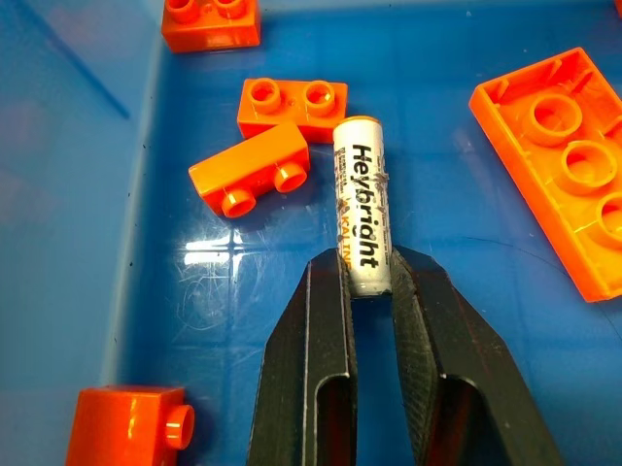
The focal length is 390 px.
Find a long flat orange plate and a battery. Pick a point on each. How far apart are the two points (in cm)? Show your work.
Long flat orange plate: at (563, 160), depth ≈ 10.2 cm
Battery: at (362, 206), depth ≈ 10.0 cm
Difference in the image plane ≈ 5.6 cm
Depth difference = 10.2 − 10.0 = 0.2 cm
Total distance = √(difference in the image plane² + depth difference²) = √(5.6² + 0.2²) = 5.6 cm
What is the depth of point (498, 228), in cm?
11.4
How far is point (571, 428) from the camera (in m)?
0.097
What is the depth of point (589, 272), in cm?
9.3
